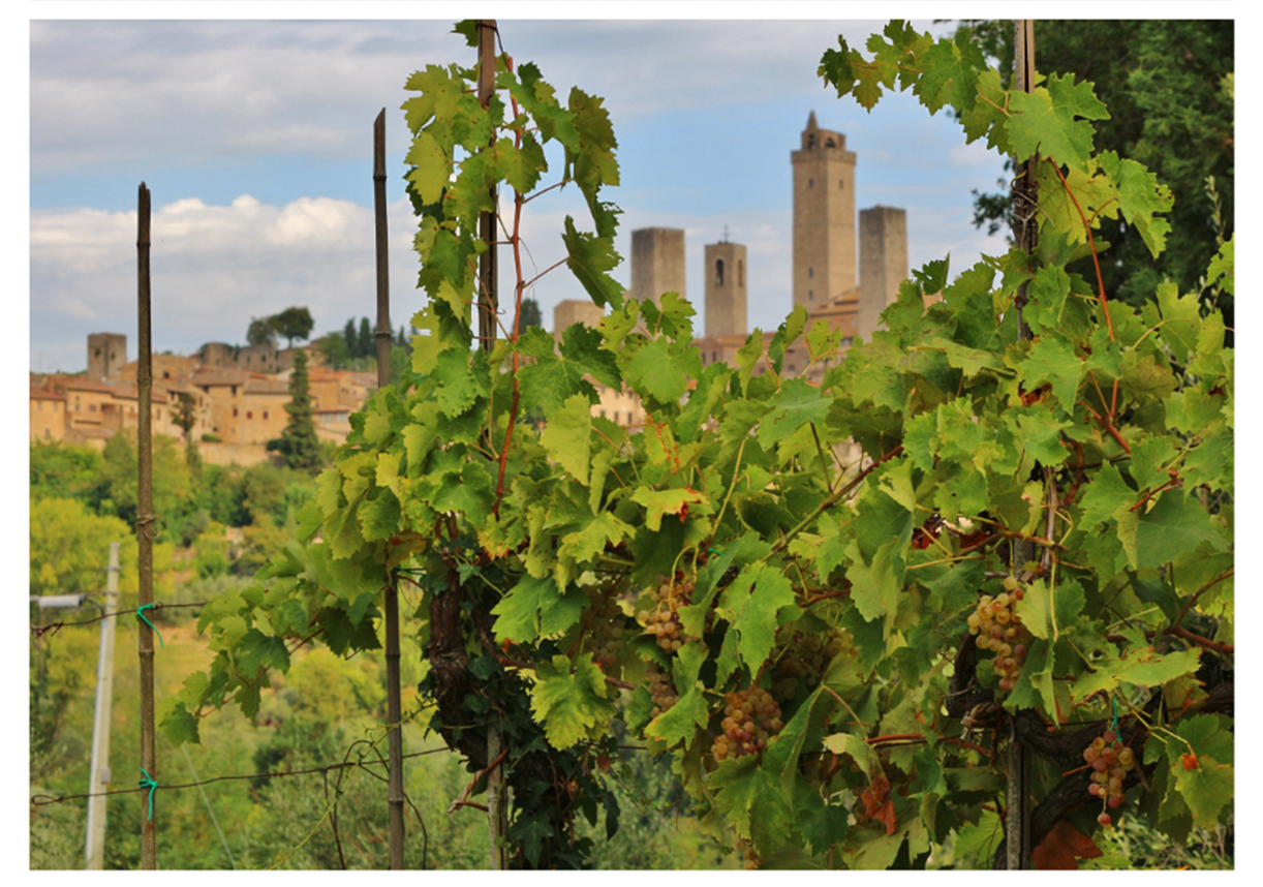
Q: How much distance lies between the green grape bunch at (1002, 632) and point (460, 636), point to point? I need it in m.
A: 1.17
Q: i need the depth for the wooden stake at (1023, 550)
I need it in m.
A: 3.00
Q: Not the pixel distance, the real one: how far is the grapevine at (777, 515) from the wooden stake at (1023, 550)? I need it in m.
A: 0.47
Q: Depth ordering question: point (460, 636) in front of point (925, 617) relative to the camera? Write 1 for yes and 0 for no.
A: 0
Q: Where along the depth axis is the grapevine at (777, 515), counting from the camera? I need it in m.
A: 3.30
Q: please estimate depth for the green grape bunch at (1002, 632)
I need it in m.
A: 2.88
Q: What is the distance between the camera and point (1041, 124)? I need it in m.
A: 2.95
